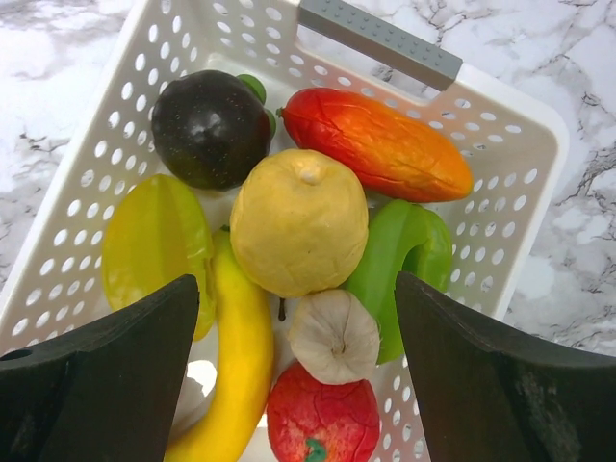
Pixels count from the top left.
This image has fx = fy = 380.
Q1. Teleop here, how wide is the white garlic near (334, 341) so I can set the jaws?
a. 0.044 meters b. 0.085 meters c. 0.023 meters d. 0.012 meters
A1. a

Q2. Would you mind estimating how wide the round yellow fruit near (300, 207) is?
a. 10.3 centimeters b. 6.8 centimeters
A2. b

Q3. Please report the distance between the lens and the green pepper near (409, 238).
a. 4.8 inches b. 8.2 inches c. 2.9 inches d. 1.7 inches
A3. b

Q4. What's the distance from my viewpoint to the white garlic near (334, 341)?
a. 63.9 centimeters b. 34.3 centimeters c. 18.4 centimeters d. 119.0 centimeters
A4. c

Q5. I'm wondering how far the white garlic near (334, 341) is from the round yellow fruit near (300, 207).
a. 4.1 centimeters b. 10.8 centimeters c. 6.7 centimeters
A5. c

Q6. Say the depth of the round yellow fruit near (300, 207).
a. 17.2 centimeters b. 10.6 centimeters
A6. a

